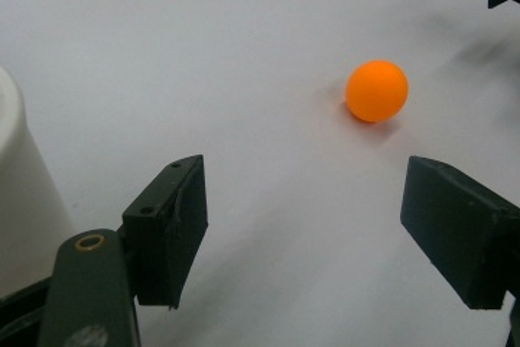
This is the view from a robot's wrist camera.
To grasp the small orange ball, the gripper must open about 4.0 centimeters.
